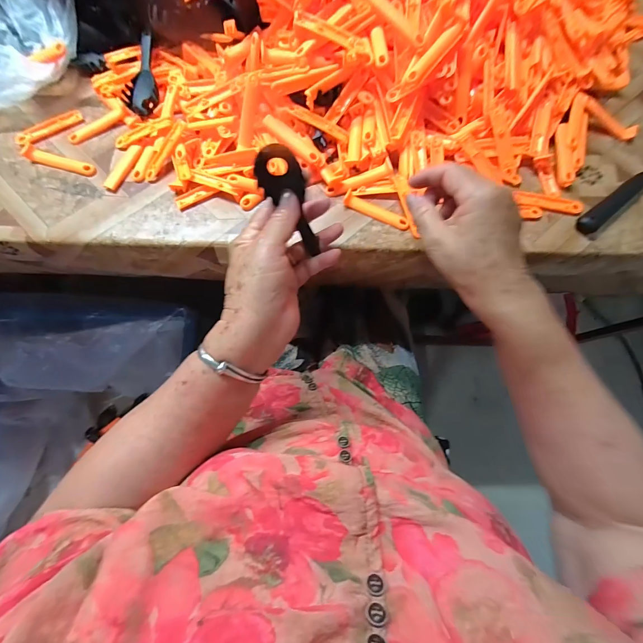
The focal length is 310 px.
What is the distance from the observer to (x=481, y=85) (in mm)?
359

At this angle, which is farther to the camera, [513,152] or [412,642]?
[513,152]

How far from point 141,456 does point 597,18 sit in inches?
26.62

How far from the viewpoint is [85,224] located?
13.47 inches

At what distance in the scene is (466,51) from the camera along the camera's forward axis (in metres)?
0.35

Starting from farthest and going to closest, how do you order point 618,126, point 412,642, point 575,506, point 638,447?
point 618,126 > point 575,506 > point 638,447 > point 412,642

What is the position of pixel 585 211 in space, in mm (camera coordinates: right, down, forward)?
(303, -126, 361)

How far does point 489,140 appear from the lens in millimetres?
360

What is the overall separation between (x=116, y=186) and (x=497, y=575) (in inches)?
18.56

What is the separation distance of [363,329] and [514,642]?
1.175ft

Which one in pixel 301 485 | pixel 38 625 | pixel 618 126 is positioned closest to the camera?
pixel 38 625

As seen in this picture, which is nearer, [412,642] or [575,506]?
[412,642]

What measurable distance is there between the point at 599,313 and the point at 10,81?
5.572 ft

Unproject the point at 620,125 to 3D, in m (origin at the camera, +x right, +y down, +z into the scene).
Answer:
(0.380, -0.249, 0.398)

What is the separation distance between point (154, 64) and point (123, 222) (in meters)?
0.21

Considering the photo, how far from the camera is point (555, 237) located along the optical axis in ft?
1.15

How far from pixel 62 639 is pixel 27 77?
50.2 centimetres

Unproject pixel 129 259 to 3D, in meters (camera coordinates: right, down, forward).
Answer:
(-0.220, -0.072, 0.360)

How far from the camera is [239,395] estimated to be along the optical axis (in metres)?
0.25

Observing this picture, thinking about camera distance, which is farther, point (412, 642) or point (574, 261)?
point (574, 261)

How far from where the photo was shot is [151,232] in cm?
34.1

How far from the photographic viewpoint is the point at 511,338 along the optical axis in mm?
245

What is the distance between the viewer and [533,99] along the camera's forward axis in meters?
0.36
